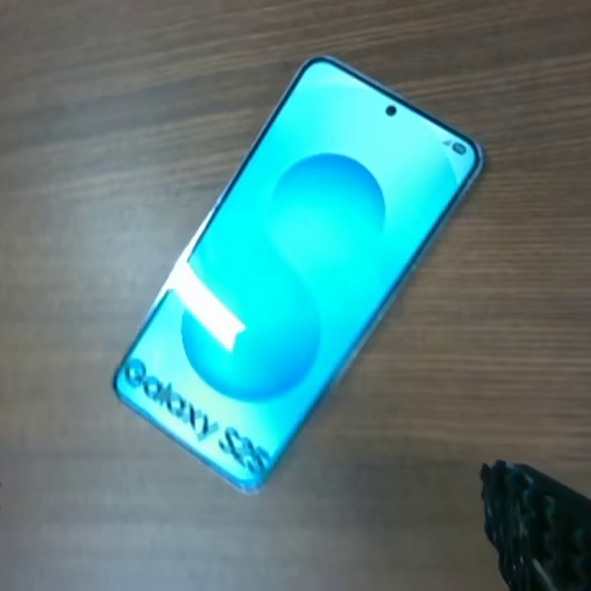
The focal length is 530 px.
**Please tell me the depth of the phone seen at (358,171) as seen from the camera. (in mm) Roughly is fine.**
186

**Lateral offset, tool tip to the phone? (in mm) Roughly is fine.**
right by 37

